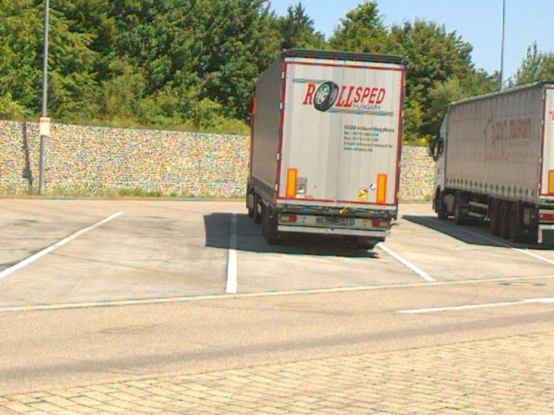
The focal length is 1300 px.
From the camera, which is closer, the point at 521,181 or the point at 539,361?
the point at 539,361

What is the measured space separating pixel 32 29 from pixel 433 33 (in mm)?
28912

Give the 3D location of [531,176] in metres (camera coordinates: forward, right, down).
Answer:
(33.04, 6.44, -0.75)

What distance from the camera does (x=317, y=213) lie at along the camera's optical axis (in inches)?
1148

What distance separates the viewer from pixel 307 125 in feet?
87.4

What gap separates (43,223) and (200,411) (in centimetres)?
2535

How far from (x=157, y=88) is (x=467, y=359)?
47.6 meters

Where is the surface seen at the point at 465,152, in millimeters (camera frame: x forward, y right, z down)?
(42233, 6115, -1700)

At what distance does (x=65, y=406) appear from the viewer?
26.3 feet

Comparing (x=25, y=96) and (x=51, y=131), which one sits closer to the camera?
(x=51, y=131)

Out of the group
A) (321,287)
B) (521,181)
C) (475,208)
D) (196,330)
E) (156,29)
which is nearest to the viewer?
(196,330)

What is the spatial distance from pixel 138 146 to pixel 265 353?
4113cm

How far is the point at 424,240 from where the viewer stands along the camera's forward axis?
109 ft

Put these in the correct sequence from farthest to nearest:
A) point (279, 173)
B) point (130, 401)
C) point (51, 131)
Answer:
point (51, 131) → point (279, 173) → point (130, 401)

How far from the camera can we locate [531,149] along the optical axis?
33.1m

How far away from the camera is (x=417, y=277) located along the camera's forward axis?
75.6ft

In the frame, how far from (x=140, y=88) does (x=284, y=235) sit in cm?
2847

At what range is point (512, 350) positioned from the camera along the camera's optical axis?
11426mm

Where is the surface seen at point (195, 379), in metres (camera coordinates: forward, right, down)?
(9.02, -0.57, 1.14)

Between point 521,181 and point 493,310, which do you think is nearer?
point 493,310

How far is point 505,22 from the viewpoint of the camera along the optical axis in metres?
69.2

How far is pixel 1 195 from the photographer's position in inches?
1789

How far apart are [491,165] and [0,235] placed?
16120 millimetres
